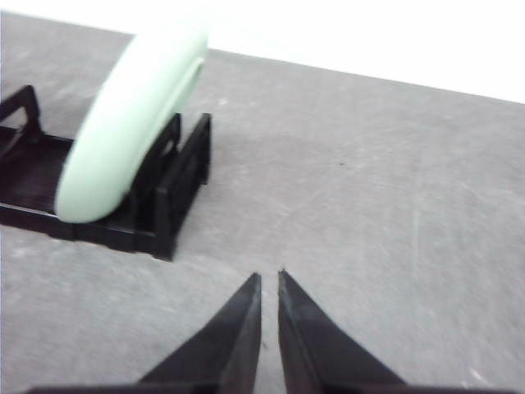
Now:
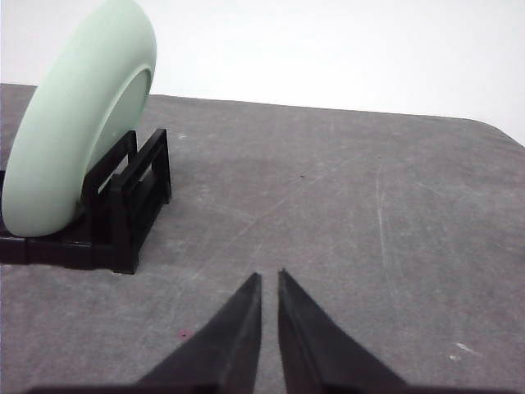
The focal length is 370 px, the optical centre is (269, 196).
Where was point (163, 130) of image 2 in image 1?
[208, 116]
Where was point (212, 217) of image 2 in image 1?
[248, 205]
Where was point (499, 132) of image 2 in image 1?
out of view
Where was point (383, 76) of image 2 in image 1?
[443, 48]
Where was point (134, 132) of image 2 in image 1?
[179, 115]
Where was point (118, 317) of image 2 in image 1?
[157, 306]
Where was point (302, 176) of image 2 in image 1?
[341, 164]
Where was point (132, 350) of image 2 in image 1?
[168, 343]
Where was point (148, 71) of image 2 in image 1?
[200, 64]
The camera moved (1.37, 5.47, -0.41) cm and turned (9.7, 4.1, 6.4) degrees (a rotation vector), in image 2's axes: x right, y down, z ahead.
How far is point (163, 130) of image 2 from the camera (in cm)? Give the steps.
Match in image 1: (208, 116)
Lens distortion: small
Without the rotation = (208, 116) rotated by (-9.7, -4.1, -6.4) degrees = (177, 188)
Shift in y = 188 - 130 = 58 px
Pixels from centre = 188 - 196 = -8 px
Depth = (focal length * move down - pixels from centre * move ahead) / shift = (370 * 5.47 - (-8) * (-0.41)) / 58 = (2023.9 - 3.28) / 58 = 2020.62 / 58 = 34.8 cm
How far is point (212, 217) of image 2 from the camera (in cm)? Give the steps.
Match in image 1: (248, 205)
Lens distortion: small
Without the rotation = (248, 205) rotated by (-9.7, -4.1, -6.4) degrees = (225, 273)
Shift in y = 273 - 217 = 56 px
Pixels from centre = 273 - 196 = 77 px
Depth = (focal length * move down - pixels from centre * move ahead) / shift = (370 * 5.47 - 77 * (-0.41)) / 56 = (2023.9 - (-31.57)) / 56 = 2055.47 / 56 = 36.7 cm
